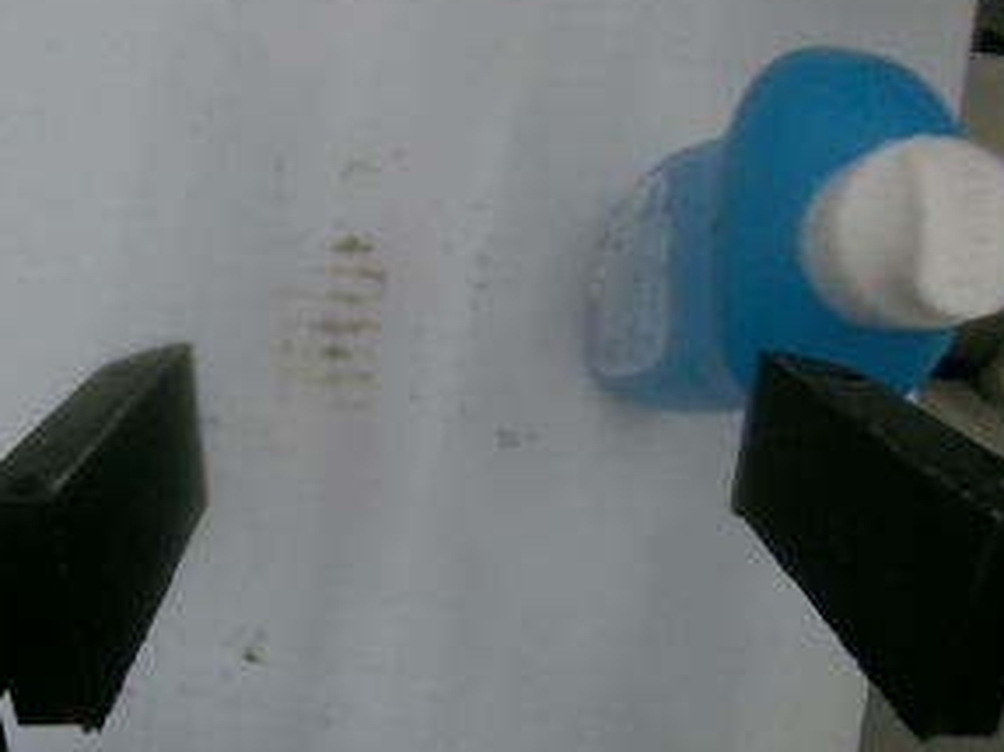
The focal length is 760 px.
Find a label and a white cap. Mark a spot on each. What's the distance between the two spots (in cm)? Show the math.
Label: at (627, 285), depth ~ 24.4 cm
White cap: at (918, 232), depth ~ 12.1 cm
Gap in the image plane ~ 1.1 cm
Depth gap = 24.4 - 12.1 = 12.3 cm
Straight-line distance = sqrt(gap in the image plane**2 + depth gap**2) = sqrt(1.1**2 + 12.3**2) = 12.3 cm
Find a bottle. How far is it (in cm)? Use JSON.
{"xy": [820, 236], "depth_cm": 13.8}
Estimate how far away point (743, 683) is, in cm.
31.5
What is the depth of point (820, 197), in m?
0.14
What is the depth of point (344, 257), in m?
0.32
